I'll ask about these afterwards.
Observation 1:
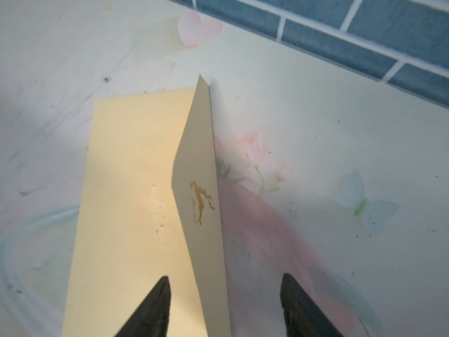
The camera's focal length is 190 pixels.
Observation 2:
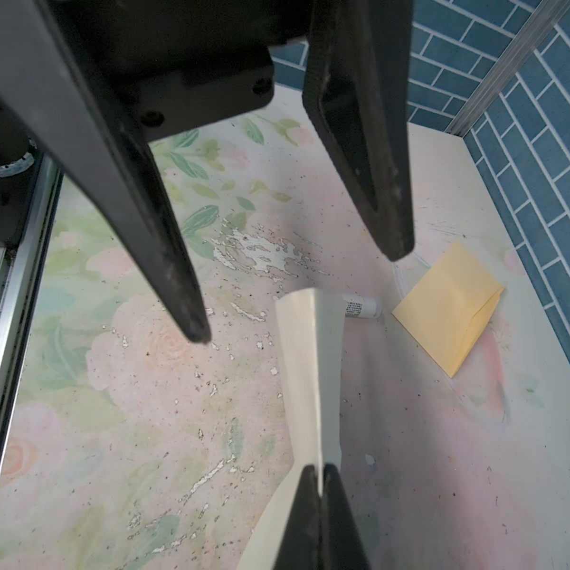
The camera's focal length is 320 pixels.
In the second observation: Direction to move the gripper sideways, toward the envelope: right.
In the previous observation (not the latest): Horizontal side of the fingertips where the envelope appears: left
